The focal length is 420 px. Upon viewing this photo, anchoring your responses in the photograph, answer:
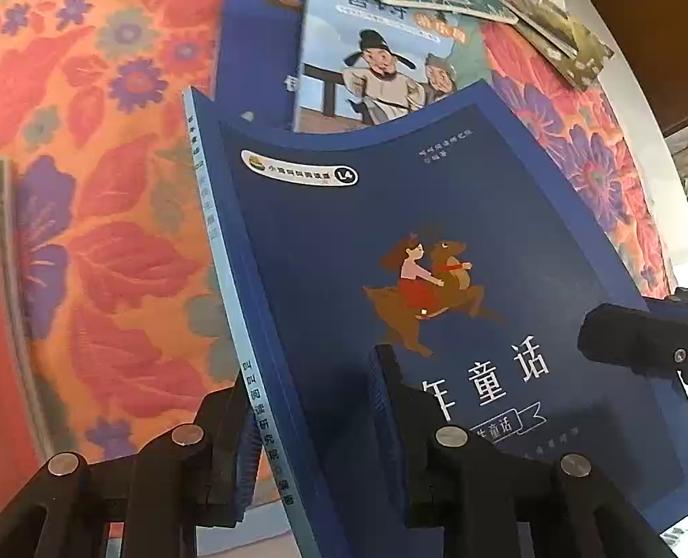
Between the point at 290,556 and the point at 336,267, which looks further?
the point at 290,556

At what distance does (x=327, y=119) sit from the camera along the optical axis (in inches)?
9.69

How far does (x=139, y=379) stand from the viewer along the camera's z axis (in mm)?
193

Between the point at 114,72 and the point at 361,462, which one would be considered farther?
the point at 114,72

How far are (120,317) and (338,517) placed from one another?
0.155 meters

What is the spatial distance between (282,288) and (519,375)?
89 millimetres

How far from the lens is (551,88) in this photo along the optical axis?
354 mm

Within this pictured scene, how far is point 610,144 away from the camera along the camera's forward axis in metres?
0.372

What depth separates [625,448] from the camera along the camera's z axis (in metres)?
0.113

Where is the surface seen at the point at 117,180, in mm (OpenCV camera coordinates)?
(-128, -54, 206)

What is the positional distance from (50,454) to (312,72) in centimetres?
27.8

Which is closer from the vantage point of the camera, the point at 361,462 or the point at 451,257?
the point at 361,462

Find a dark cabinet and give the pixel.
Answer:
(674, 24)

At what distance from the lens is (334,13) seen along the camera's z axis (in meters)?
0.265

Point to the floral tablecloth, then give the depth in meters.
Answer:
(84, 103), 0.204 meters

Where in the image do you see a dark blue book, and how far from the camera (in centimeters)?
(390, 239), 16.4 centimeters

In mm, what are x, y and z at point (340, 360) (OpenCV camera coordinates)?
(-1, 26, 130)

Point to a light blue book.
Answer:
[376,57]

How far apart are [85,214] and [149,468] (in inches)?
7.14

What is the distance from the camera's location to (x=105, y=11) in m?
0.214

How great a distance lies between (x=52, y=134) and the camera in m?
0.194
